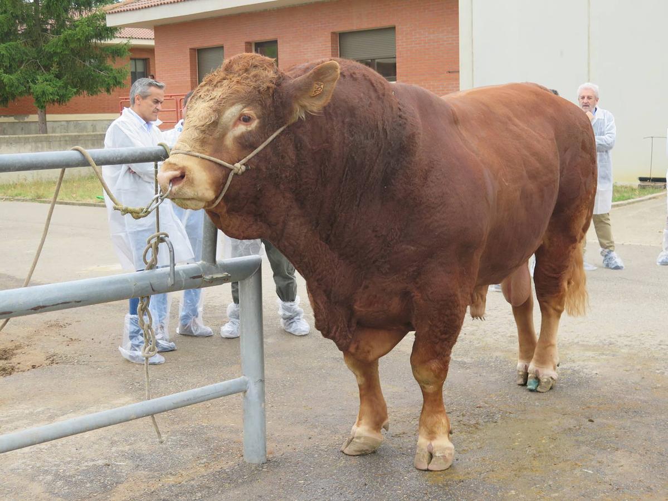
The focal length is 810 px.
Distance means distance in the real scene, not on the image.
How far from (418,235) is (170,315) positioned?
13.9 ft

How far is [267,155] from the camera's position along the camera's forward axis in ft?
10.3

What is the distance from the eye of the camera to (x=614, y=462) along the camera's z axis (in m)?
3.71

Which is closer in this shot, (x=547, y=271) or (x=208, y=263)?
(x=208, y=263)

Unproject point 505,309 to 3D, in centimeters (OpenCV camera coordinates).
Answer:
(148, 51, 698)

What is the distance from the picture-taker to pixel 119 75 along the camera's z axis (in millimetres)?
30719

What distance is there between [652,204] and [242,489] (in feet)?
37.3

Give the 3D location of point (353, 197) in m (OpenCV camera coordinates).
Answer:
(0.08, -0.22, 3.39)

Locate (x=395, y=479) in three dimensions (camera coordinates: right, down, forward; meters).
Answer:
(0.27, 1.02, 3.61)

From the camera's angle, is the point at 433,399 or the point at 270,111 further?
the point at 433,399

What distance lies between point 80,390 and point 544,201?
9.95 feet

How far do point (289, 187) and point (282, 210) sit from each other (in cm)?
9

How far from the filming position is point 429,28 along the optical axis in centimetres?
2033

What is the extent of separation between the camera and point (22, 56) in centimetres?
2931

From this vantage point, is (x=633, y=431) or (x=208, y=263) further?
(x=633, y=431)

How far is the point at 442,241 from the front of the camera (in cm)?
350

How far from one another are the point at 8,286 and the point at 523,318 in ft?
18.8

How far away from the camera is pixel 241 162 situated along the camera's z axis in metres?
3.04

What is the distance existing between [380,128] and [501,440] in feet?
5.64

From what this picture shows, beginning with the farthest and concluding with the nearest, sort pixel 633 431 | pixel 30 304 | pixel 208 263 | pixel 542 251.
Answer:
1. pixel 542 251
2. pixel 633 431
3. pixel 208 263
4. pixel 30 304

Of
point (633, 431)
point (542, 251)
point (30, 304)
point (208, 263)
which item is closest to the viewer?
point (30, 304)

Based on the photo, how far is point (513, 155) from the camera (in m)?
4.13

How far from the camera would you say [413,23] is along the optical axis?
67.6 ft
